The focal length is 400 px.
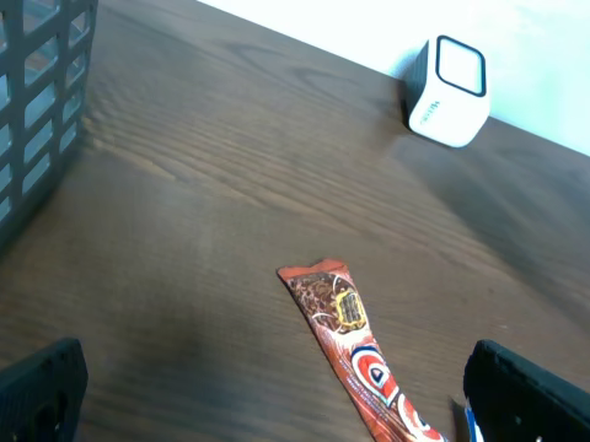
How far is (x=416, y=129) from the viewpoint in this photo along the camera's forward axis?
19.73 inches

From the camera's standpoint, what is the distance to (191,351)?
22.5 cm

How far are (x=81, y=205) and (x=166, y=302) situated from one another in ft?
0.293

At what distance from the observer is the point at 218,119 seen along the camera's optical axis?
1.223ft

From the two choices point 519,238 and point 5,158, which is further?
point 519,238

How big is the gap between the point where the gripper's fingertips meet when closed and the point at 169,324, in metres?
0.153

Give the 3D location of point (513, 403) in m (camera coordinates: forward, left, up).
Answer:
(0.081, -0.043, -0.036)

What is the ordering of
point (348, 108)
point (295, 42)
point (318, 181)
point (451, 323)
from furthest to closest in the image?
point (295, 42) → point (348, 108) → point (318, 181) → point (451, 323)

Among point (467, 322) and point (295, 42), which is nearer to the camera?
point (467, 322)

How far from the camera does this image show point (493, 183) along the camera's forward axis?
1.634 ft

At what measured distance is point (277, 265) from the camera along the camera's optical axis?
288 millimetres

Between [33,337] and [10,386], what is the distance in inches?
6.13

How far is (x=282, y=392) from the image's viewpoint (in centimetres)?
23.1

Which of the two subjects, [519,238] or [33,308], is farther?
[519,238]

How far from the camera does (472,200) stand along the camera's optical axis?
1.487ft

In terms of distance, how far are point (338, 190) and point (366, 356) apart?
164 mm

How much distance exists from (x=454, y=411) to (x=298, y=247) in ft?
0.503

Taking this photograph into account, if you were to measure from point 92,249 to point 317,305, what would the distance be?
0.146m

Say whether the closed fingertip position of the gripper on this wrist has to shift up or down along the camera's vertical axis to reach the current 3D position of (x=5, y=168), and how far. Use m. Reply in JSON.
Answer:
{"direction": "up", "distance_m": 0.058}

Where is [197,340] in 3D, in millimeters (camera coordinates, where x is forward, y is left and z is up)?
(230, 57, -70)

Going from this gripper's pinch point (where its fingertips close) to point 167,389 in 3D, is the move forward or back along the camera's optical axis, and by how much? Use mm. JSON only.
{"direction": "forward", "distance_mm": 112}

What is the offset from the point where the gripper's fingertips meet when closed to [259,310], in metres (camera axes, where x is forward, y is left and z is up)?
(0.165, 0.017, -0.024)

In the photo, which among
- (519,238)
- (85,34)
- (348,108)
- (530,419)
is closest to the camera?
(530,419)

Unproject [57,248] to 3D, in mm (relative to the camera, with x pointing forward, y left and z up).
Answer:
(232, 143, -17)

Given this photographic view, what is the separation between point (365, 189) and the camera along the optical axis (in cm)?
38.9

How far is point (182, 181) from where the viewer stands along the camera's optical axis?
1.001 feet

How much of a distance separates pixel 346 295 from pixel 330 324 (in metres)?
0.024
